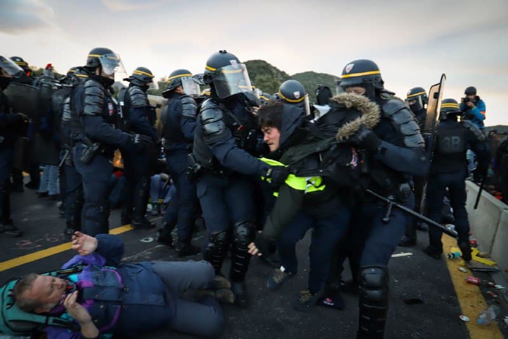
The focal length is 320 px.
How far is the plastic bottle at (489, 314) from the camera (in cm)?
265.2
